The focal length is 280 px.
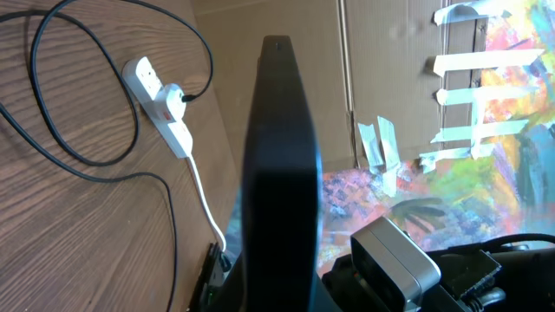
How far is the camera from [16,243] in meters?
0.24

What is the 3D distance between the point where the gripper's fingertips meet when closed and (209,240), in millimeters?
618

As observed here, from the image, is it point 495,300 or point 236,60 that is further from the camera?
point 236,60

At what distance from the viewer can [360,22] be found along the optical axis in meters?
0.85

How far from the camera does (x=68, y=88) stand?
32.1 centimetres

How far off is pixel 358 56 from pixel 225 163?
21.27 inches

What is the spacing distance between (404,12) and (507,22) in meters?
0.32

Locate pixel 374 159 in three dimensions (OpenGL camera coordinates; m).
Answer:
(0.348, -0.011, -1.022)

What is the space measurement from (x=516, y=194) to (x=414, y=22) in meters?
0.79

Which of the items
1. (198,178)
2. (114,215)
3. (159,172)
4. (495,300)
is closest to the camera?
(495,300)

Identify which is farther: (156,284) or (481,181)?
(481,181)

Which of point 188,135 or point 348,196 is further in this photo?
point 348,196

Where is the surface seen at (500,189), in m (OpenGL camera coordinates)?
(0.853, -0.125, -1.068)

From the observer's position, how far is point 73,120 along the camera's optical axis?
0.32 metres

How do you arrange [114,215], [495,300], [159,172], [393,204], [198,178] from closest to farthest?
[495,300] → [114,215] → [159,172] → [198,178] → [393,204]

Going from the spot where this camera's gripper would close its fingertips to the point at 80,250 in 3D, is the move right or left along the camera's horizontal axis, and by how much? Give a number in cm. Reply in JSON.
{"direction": "left", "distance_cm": 21.4}

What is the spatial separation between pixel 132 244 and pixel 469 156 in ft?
3.61

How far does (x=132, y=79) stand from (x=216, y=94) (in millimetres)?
514

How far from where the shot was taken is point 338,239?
1.19 meters

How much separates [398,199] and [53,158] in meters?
1.08

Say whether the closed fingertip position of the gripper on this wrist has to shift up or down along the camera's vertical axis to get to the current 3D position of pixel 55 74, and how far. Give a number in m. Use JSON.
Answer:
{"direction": "up", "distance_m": 0.125}

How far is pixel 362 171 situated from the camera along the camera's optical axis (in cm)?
104.6

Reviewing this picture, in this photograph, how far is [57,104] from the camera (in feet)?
1.00

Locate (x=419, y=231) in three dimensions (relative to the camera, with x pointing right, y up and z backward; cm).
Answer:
(57.9, -30.9, -115.1)

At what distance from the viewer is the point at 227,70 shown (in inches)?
35.70

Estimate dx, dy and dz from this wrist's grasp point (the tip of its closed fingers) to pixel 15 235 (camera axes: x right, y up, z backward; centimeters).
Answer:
(-22.5, -3.4, -14.5)

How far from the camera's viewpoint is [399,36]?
85.9cm
